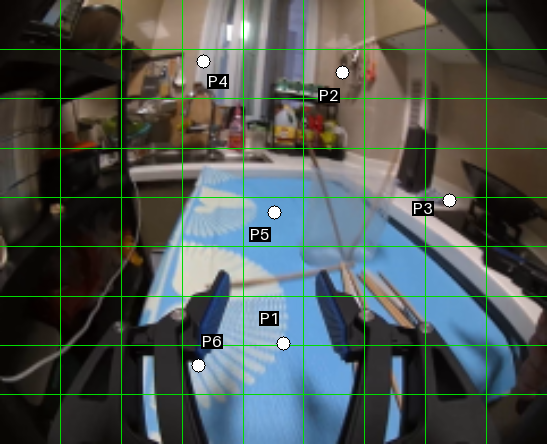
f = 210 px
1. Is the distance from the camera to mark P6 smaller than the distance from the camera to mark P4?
Yes.
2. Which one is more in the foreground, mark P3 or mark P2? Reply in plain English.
Of mark P3 and mark P2, the one in front from the camera's view is mark P3.
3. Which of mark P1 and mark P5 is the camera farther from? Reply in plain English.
Of mark P1 and mark P5, the one with the larger depth is mark P5.
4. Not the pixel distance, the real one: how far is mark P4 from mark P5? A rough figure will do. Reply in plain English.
The segment joining mark P4 and mark P5 has a length of 1210 mm.
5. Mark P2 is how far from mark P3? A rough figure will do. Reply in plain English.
The distance separating mark P3 and mark P2 is roughly 962 mm.
